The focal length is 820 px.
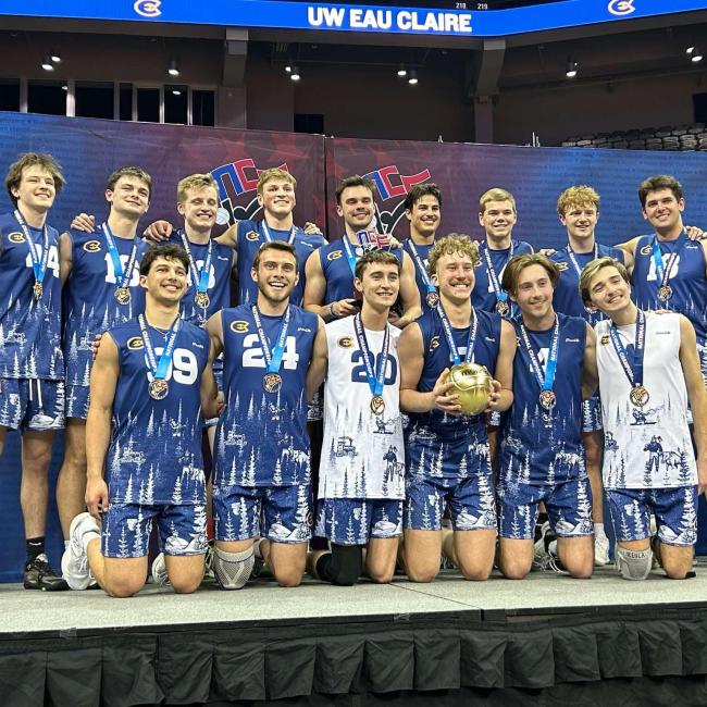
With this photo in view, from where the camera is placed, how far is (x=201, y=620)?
3.13 metres

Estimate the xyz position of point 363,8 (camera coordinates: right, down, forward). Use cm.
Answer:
(19, -645, 1534)

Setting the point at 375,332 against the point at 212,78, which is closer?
the point at 375,332

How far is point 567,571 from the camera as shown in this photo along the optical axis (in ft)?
16.4

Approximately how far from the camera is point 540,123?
17.7 metres

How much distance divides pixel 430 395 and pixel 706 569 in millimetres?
2221

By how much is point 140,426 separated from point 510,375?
6.85 feet

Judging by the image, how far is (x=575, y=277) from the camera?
562 centimetres

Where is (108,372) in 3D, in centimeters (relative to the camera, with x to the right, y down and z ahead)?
(-124, 10, 413)

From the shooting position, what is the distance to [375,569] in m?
4.56

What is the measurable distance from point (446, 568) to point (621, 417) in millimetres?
1657

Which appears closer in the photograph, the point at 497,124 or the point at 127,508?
the point at 127,508

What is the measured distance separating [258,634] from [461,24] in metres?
14.6

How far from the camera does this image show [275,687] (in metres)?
3.08

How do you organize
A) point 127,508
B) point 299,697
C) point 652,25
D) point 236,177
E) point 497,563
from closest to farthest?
point 299,697
point 127,508
point 497,563
point 236,177
point 652,25

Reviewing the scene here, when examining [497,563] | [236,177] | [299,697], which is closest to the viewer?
[299,697]

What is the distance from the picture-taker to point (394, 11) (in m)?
15.5

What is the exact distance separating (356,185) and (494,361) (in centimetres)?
160

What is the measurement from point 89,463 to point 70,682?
4.42 feet

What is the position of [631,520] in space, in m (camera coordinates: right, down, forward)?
(1.55, 0.93, 4.56)

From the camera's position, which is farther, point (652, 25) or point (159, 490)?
point (652, 25)

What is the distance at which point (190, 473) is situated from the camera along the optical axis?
4164mm

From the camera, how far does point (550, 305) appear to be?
15.7ft
